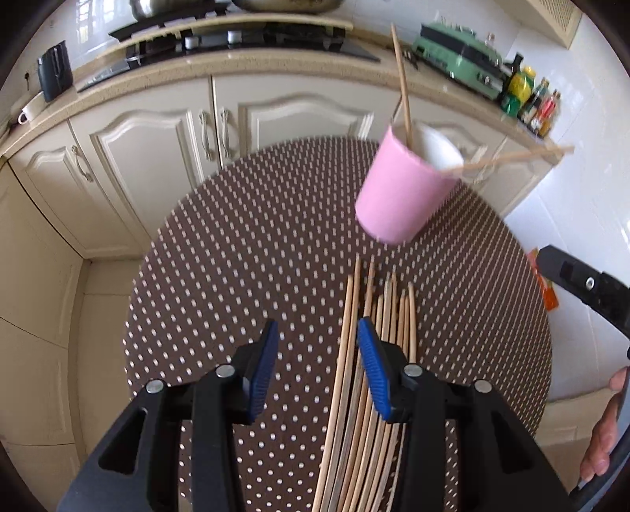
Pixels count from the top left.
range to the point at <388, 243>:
10.1 in
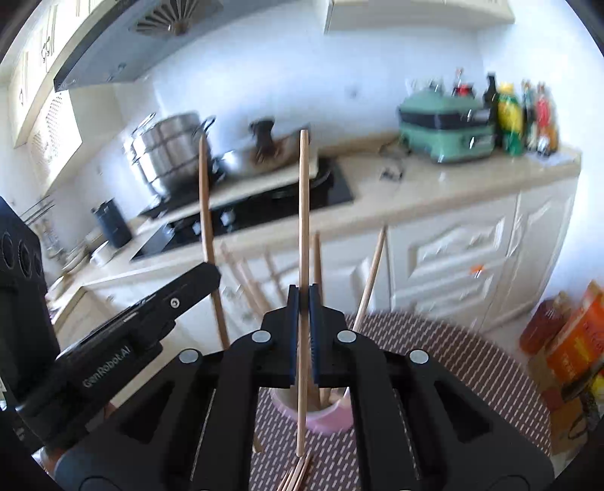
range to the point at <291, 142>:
22.5 in
